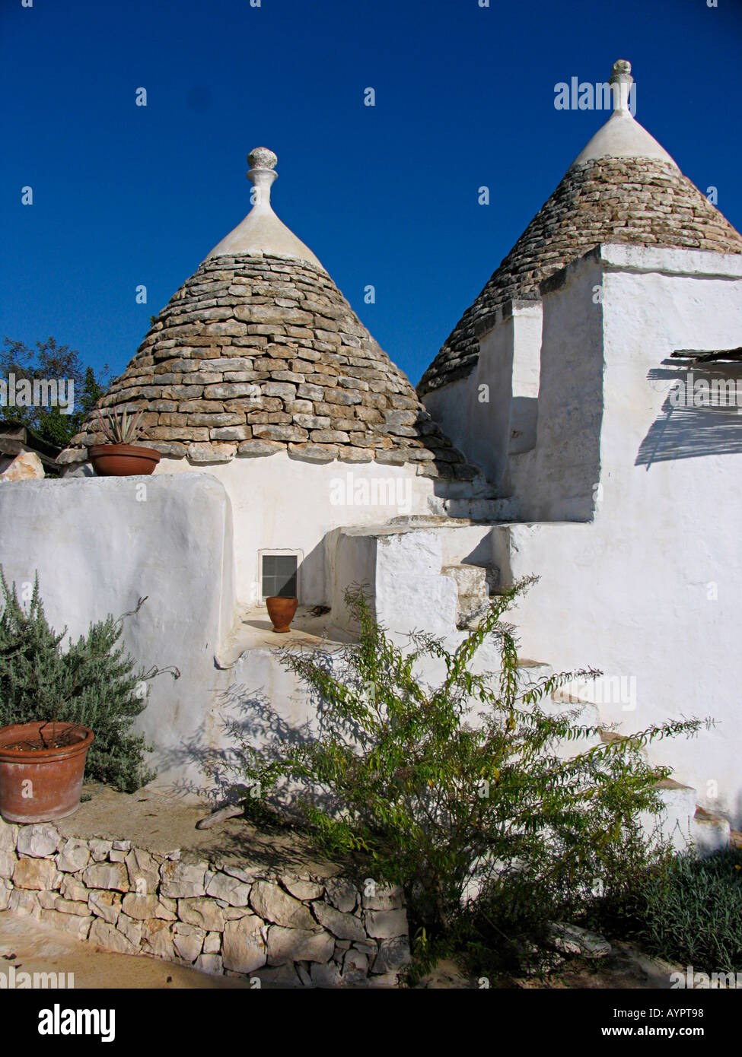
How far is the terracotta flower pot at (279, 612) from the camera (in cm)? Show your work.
Edges: (279, 595), (279, 633)
True span ≈ 32.4 cm
Span in the image = 633 − 595 = 38 px
Focal length ≈ 640 px
Distance from the camera = focal length × true span ÷ span in the image = 640 × 32.4 ÷ 38 = 545.7 cm
